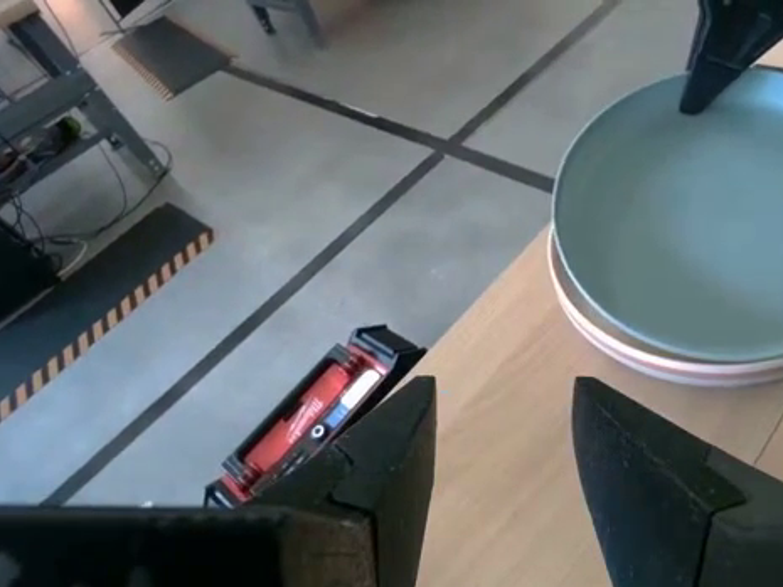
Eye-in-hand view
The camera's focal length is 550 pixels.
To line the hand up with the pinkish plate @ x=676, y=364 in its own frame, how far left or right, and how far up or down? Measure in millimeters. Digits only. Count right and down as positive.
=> +103, +71
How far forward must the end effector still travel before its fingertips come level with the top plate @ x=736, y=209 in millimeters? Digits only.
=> 224
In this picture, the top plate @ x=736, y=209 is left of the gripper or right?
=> right
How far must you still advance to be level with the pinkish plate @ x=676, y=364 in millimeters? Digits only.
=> 164
